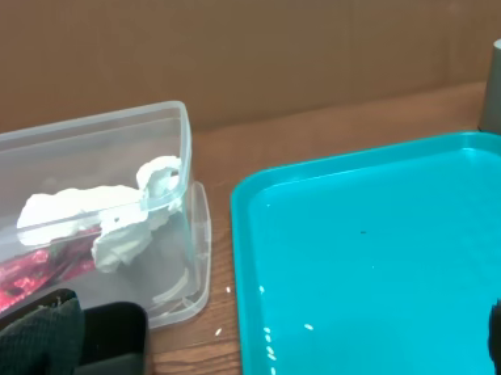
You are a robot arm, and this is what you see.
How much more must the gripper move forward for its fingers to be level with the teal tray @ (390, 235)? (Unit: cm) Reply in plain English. Looking down the gripper's axis, the fingertips are behind the teal tray by 23.4 centimeters.
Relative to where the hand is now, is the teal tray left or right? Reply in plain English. To grasp the teal tray, the jaws have to slide right.
